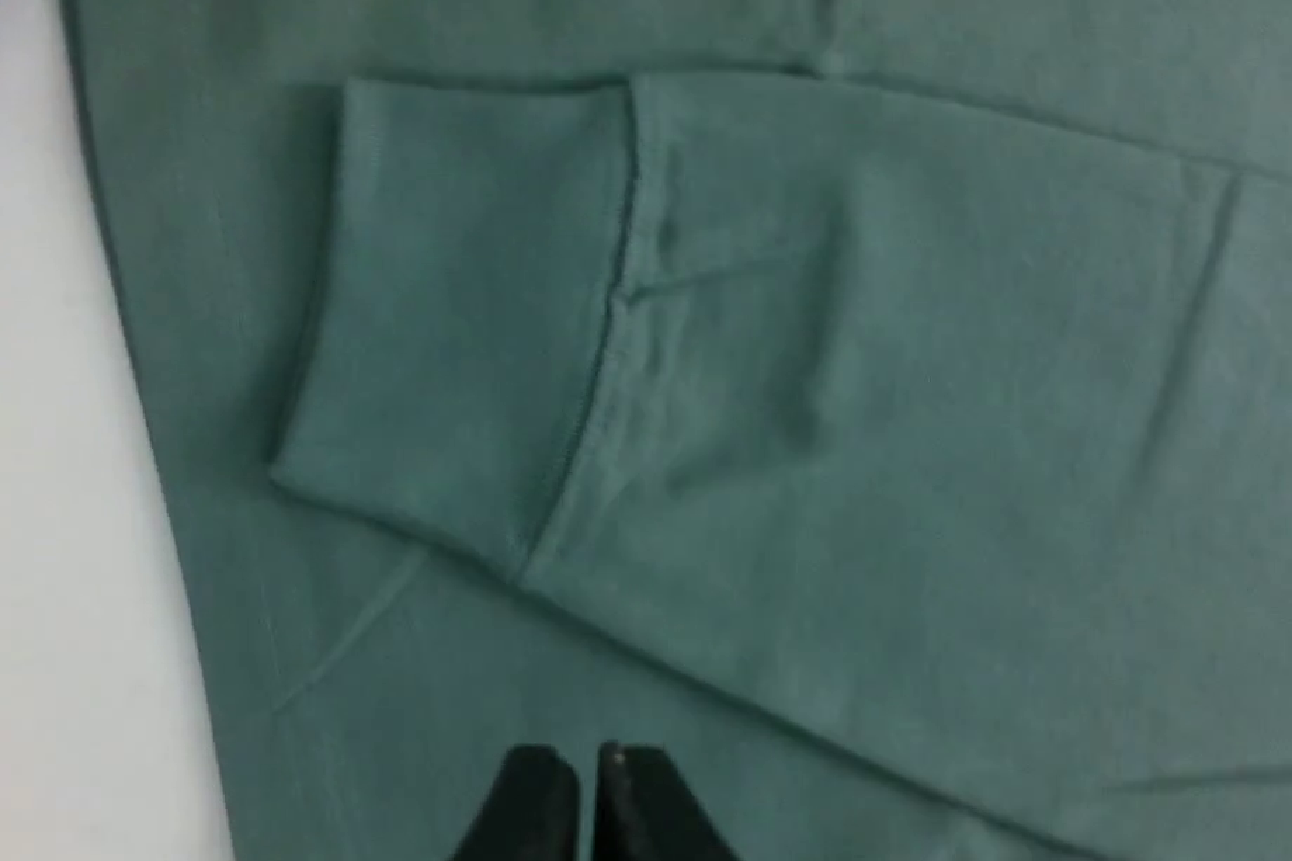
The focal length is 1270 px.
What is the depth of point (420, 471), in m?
0.244
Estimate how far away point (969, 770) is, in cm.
25.6
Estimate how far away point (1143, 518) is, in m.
0.252
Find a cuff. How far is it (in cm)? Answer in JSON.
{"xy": [485, 177], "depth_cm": 24.3}
